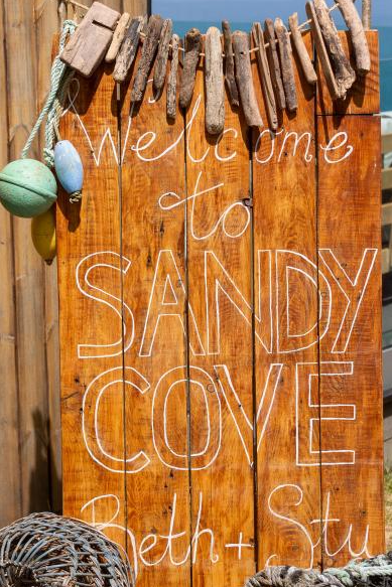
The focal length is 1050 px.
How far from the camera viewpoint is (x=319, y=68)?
3.36 m

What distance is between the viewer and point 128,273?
11.3 feet

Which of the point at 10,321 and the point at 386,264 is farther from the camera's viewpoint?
the point at 386,264

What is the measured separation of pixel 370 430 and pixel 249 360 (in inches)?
18.3

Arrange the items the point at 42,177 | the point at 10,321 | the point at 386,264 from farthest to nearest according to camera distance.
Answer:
the point at 386,264 → the point at 10,321 → the point at 42,177

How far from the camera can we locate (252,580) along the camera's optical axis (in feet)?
9.91

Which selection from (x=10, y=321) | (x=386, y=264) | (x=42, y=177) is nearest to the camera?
(x=42, y=177)

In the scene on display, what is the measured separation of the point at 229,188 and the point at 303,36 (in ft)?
1.75

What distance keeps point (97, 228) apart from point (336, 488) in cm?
117

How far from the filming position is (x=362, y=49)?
3284mm

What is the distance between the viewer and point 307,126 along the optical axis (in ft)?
11.1

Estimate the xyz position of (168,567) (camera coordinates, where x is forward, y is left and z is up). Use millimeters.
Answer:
(3504, 91, -921)

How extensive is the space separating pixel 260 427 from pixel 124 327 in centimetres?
56

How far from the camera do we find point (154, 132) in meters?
3.38

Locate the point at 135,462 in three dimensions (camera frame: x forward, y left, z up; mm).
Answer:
(3475, 201, -562)

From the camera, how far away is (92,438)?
136 inches

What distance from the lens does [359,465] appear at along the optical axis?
349 centimetres

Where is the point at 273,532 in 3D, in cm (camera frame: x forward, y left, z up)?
(351, -26, -80)

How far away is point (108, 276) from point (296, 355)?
0.67 metres

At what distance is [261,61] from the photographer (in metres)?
3.34

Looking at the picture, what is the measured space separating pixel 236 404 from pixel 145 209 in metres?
0.71

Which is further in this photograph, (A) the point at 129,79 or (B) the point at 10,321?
(B) the point at 10,321

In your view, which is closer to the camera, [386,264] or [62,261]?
[62,261]
